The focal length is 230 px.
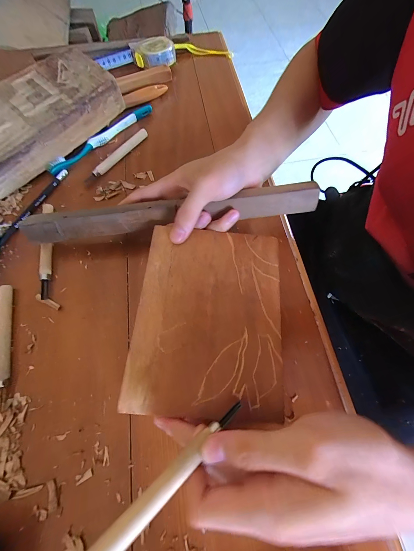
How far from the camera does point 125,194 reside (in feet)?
1.025

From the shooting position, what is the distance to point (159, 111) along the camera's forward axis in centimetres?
37.1

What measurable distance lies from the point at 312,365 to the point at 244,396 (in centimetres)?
8.7

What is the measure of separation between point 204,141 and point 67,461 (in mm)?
421

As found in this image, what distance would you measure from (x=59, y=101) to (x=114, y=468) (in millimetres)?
428

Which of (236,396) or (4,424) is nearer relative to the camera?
(236,396)

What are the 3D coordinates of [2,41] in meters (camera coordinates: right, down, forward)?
(-0.720, -0.827, 0.809)

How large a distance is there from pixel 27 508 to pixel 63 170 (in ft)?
1.190

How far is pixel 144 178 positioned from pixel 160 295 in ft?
0.644

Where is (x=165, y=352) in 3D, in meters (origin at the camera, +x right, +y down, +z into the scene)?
(-0.035, 0.064, 0.192)

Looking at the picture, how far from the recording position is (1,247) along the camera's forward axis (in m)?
0.277

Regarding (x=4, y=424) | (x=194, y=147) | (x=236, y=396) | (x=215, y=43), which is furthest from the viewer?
(x=215, y=43)

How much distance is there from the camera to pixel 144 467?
0.646 feet

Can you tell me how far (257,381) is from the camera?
0.633 feet

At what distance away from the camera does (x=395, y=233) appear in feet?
0.771

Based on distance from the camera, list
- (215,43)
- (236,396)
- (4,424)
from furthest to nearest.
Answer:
(215,43) → (4,424) → (236,396)

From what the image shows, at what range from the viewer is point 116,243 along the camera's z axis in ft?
0.925

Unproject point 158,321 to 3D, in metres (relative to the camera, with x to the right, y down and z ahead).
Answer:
(-0.042, 0.040, 0.200)

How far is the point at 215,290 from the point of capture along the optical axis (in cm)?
21.8

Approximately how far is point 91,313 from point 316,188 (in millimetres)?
271

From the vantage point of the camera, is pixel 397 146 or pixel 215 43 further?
pixel 215 43

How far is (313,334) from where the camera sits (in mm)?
241

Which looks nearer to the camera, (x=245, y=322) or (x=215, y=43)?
(x=245, y=322)
